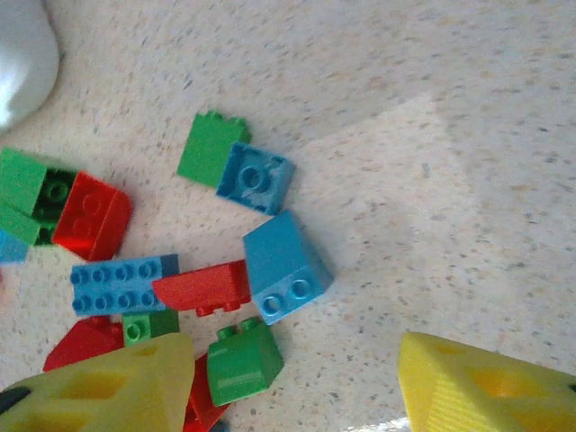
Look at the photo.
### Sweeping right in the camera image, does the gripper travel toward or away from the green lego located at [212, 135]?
Away from

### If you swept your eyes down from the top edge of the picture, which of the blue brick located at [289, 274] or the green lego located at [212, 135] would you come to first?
The green lego

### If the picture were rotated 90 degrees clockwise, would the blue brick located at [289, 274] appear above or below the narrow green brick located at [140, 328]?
Below

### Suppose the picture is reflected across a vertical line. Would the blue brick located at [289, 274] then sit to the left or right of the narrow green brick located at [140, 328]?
Left

